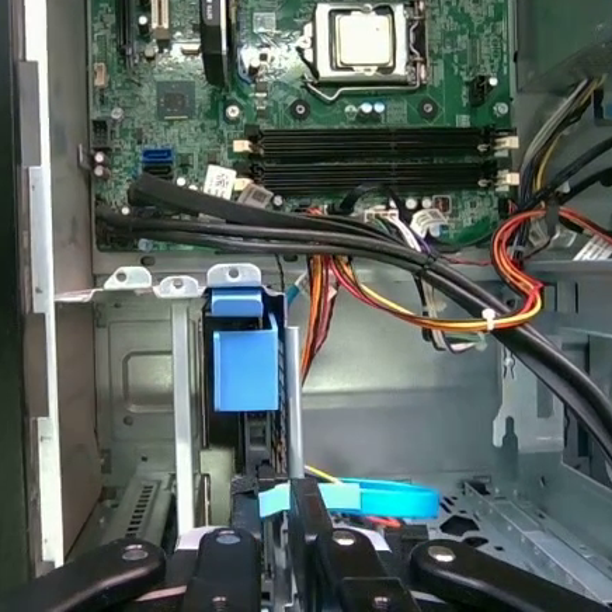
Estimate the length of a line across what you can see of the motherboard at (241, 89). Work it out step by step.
Actual size ≈ 24.5 cm
Edge pixels: (90, 89), (510, 89)
Apparent size = 510 - 90 = 420 px
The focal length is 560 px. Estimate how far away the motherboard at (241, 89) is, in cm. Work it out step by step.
Distance = focal length * actual size / apparent size = 560 * 24.5 / 420 = 32.7 cm
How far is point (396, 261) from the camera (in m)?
0.262
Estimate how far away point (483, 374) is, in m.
0.342
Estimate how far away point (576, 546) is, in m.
0.266
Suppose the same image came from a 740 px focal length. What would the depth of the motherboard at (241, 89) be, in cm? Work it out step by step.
Distance = focal length * actual size / apparent size = 740 * 24.5 / 420 = 43.2 cm
